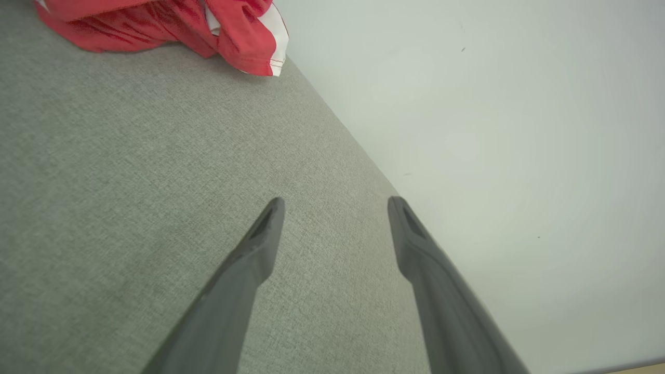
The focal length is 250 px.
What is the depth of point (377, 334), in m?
0.248
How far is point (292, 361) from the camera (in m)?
0.177
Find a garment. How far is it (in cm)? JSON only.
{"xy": [156, 24], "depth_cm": 18.2}
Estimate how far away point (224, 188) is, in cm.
19.2
